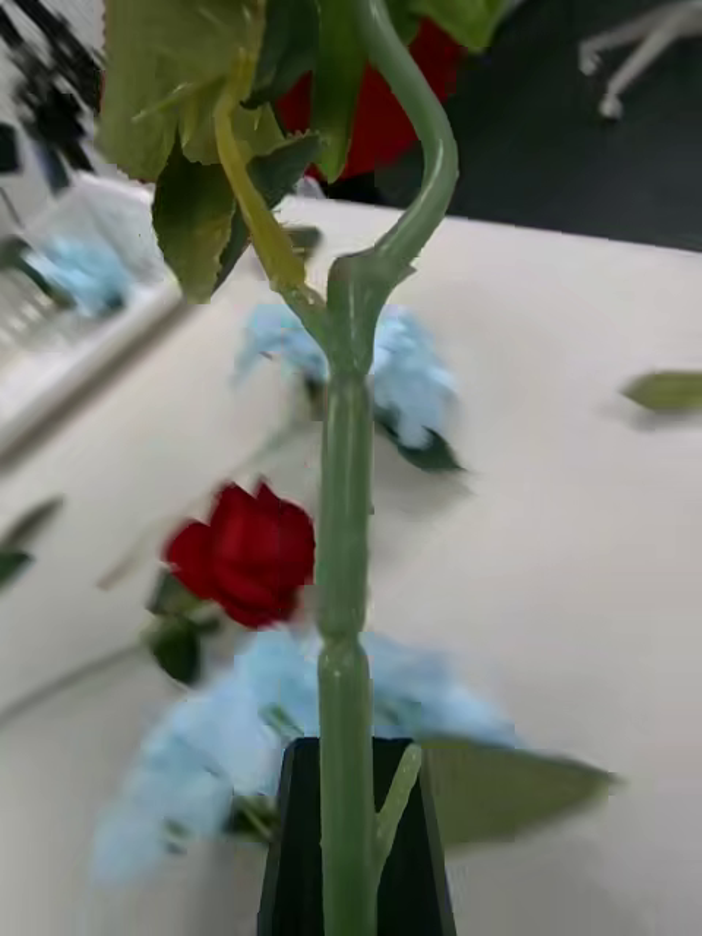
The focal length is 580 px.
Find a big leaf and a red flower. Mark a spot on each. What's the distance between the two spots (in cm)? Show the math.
Big leaf: pixel (471, 791), depth ≈ 24.3 cm
Red flower: pixel (256, 560), depth ≈ 32.8 cm
Offset in the image plane ≈ 13.5 cm
Depth offset = 32.8 - 24.3 = 8.5 cm
Straight-line distance = sqrt(offset in the image plane^2 + depth offset^2) = sqrt(13.5^2 + 8.5^2) = 16.0 cm
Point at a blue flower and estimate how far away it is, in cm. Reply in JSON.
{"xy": [408, 378], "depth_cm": 37.5}
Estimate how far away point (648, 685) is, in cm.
26.0
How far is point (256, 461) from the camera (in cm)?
46.1
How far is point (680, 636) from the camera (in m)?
0.266
